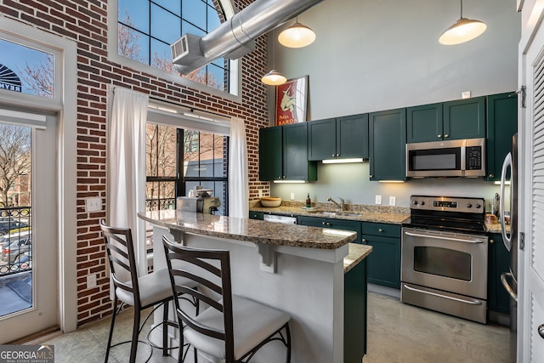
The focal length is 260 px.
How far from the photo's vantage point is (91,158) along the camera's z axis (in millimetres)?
2602

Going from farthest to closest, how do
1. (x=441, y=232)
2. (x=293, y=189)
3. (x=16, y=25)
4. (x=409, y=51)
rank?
(x=293, y=189), (x=409, y=51), (x=441, y=232), (x=16, y=25)

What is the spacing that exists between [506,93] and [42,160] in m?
4.59

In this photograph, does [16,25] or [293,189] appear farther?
[293,189]

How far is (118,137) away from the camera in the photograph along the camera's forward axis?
2.74m

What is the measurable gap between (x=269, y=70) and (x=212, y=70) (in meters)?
1.27

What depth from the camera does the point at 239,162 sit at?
4109 mm

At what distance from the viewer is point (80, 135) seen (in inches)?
99.2

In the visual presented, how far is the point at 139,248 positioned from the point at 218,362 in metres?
1.66

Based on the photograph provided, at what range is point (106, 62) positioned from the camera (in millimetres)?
2693

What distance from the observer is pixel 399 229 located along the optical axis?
3029 mm

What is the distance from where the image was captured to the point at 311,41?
98.7 inches

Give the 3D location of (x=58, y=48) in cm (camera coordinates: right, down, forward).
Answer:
(-193, -120, 238)

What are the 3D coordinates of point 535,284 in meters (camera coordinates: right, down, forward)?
(1.30, 0.50, 1.29)

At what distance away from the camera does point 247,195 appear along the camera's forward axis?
13.8 feet

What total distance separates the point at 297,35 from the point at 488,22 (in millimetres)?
2436

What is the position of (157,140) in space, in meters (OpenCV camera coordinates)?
(-1.46, -0.52, 3.37)

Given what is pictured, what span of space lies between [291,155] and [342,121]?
0.97 metres

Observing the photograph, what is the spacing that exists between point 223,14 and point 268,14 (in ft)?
8.12

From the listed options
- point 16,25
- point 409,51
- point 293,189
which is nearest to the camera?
point 16,25

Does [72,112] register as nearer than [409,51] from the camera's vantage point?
Yes

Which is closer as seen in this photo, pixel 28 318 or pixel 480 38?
pixel 28 318

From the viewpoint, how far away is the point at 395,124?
3.35 metres
